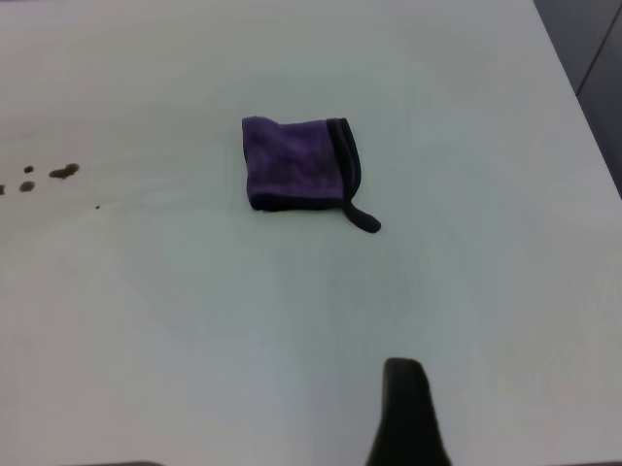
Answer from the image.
### Give a pixel on a rag, and its distance along the optical axis in cm.
x=297, y=164, 59.8 cm

